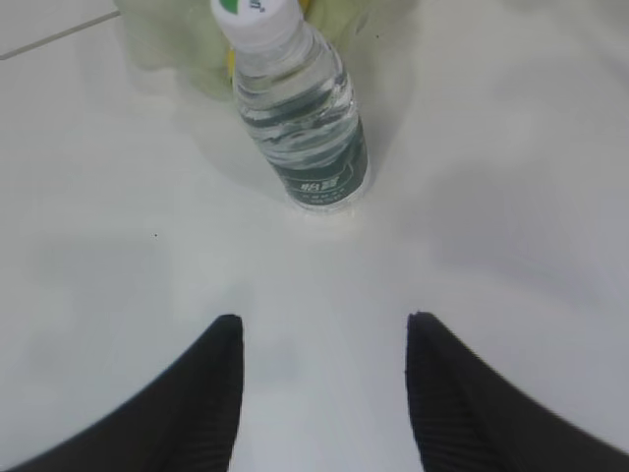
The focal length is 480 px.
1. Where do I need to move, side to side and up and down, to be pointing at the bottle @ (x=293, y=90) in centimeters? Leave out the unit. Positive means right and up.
(-1.3, +4.9)
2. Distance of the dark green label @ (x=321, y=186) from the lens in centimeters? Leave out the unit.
28.4
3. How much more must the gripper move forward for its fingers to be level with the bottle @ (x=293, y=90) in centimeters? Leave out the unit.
12.2
